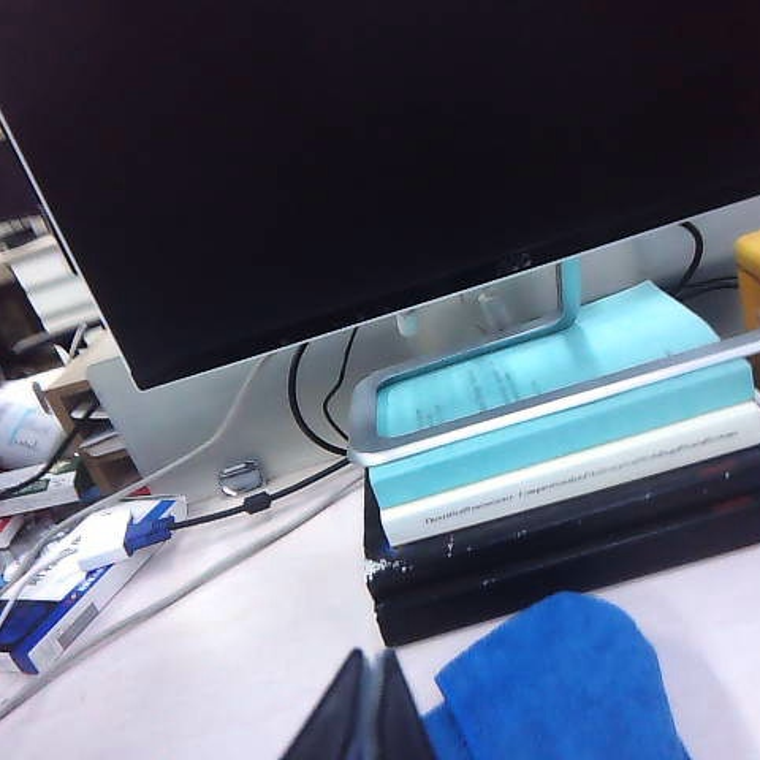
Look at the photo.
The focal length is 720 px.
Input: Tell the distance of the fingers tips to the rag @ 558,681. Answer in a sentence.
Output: From the end effector fingertips to the rag @ 558,681 it is 305 millimeters.
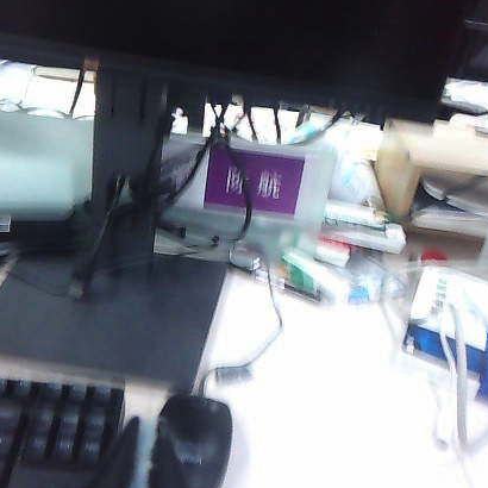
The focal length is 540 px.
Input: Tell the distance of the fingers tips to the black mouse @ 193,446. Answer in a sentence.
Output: From the end effector fingertips to the black mouse @ 193,446 it is 342 millimeters.
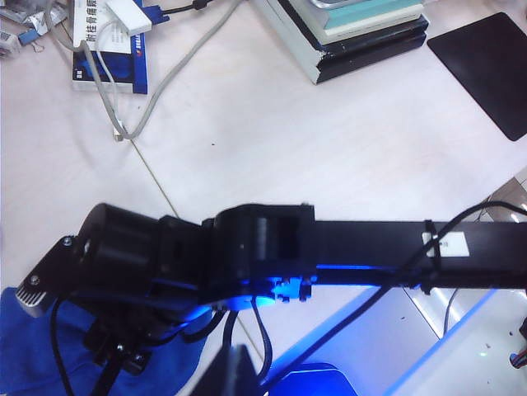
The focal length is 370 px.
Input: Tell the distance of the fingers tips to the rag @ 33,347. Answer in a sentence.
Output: From the end effector fingertips to the rag @ 33,347 it is 378 millimeters.
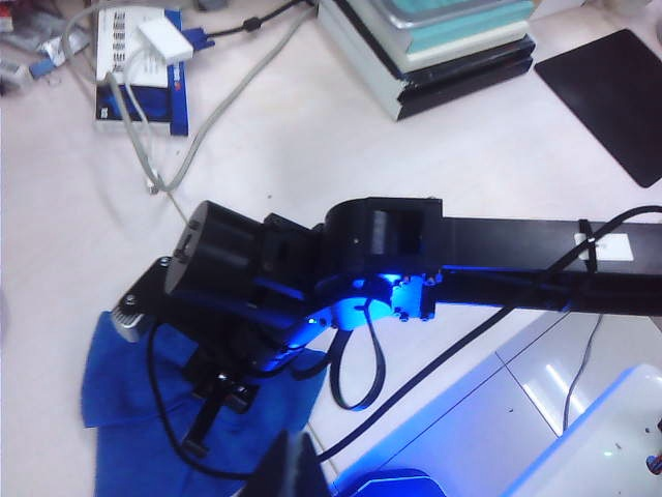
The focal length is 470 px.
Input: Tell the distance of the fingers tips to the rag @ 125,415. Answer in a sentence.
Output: From the end effector fingertips to the rag @ 125,415 it is 370 millimeters.
